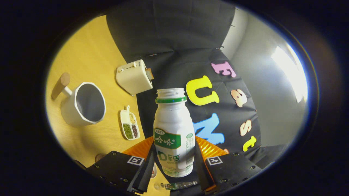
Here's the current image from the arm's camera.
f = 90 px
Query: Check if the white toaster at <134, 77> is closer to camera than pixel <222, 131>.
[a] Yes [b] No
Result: a
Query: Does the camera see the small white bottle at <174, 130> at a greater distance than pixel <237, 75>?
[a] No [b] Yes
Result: a
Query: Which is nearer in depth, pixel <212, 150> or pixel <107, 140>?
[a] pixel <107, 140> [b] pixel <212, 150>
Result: b
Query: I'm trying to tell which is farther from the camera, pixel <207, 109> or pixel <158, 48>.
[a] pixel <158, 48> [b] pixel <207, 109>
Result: a
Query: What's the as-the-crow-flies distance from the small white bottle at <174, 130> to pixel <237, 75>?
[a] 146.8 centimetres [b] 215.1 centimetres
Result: a
